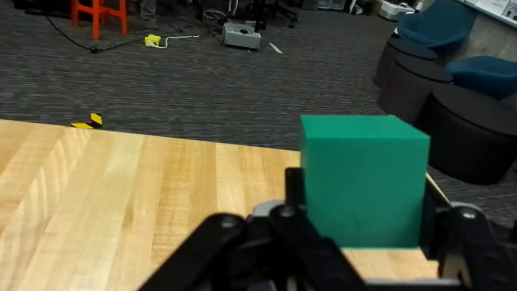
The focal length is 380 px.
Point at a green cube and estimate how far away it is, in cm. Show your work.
Pixel: (364, 192)
Edge pixels: (303, 182), (425, 182)
Span in pixels = 425 - 303 = 122 px
Physical span ≈ 4.6 cm
Distance = focal length × physical span / span in pixels = 380 × 4.6 / 122 = 14.3 cm
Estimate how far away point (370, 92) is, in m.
3.078
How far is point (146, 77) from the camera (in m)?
2.351
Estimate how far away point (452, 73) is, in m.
2.847
